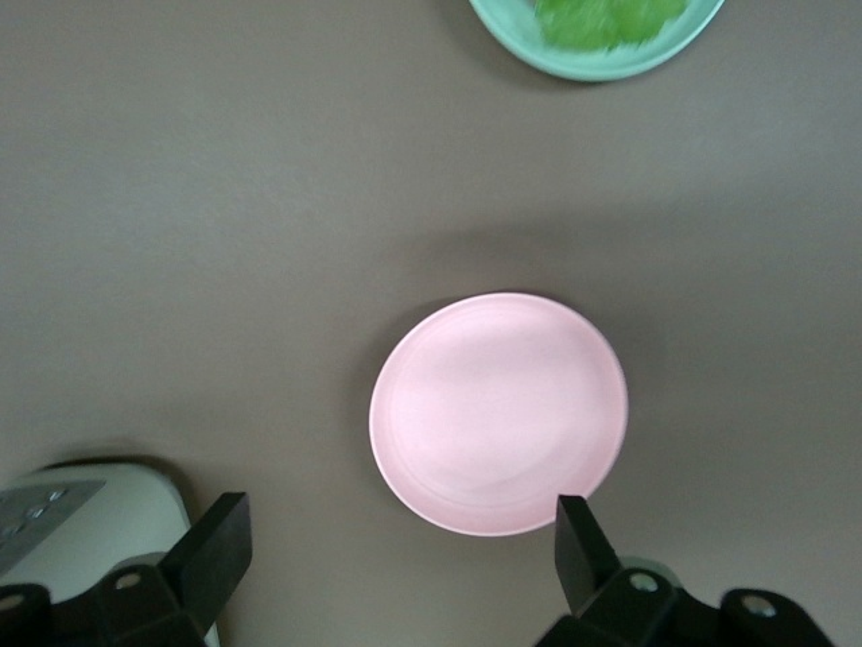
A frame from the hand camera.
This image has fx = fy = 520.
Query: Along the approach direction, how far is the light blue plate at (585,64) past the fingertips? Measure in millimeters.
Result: 222 mm
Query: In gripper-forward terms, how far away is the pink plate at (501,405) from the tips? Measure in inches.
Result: 10.1 in
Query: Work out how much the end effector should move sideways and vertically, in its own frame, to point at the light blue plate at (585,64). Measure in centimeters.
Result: right 11.6 cm; up 23.1 cm
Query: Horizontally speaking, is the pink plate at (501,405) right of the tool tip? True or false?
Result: true
